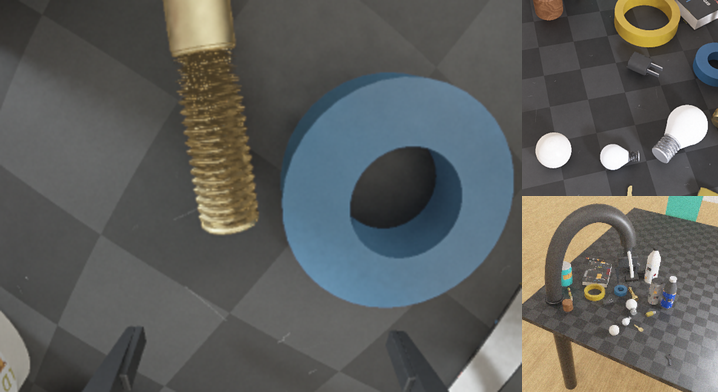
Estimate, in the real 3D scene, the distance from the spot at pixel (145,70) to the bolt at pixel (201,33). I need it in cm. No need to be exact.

3 cm

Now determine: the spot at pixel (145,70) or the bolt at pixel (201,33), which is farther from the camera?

The spot at pixel (145,70)

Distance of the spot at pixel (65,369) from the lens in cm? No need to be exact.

15 cm

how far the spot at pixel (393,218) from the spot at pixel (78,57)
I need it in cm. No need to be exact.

11 cm

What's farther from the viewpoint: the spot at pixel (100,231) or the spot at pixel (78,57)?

The spot at pixel (100,231)

